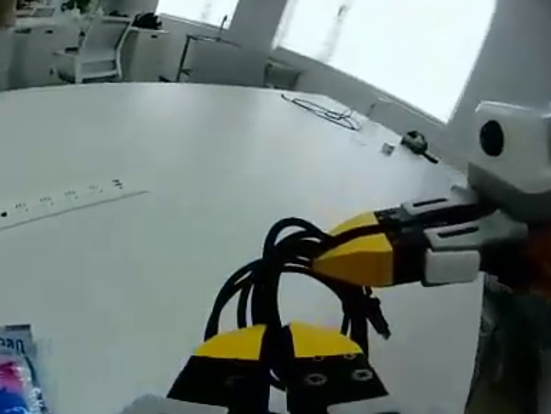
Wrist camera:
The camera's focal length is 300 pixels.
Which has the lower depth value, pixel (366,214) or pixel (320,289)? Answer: pixel (366,214)
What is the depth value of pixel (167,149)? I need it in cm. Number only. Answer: 59.1
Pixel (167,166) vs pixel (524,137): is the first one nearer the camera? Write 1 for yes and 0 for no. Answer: 0
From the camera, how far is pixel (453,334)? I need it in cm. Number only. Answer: 39.4
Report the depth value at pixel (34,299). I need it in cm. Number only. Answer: 23.1
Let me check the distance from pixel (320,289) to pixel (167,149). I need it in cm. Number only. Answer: 41.4
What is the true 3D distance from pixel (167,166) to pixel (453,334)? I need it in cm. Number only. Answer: 58.5
